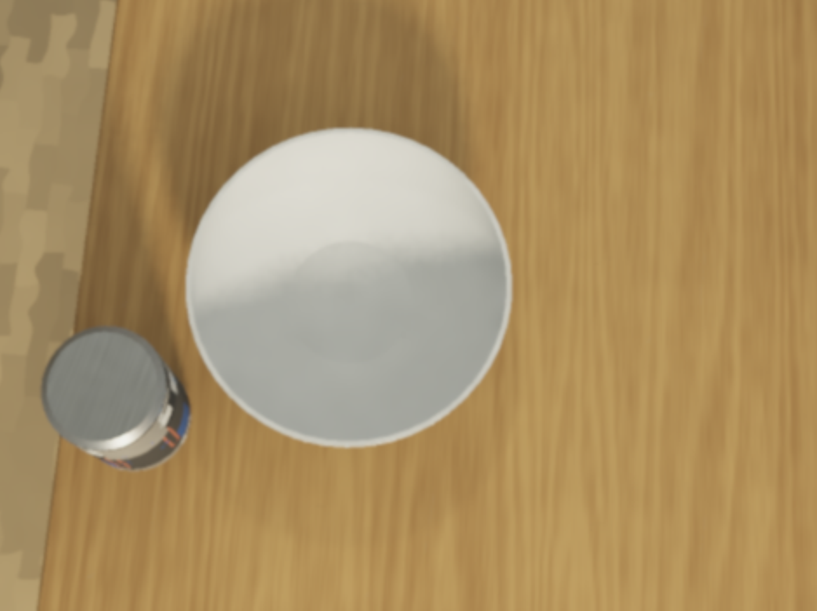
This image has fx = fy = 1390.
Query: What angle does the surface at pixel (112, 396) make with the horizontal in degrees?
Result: 0 deg
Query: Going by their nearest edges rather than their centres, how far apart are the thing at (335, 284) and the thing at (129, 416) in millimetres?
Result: 19 millimetres
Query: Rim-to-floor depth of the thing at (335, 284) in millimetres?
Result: 54 millimetres
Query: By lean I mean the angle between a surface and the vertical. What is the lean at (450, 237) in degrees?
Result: 54 deg
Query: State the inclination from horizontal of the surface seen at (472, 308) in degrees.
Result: 39 deg
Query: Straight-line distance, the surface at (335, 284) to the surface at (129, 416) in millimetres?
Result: 187 millimetres
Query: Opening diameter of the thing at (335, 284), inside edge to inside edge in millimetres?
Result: 186 millimetres
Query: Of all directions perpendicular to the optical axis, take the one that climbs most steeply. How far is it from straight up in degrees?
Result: 78 deg
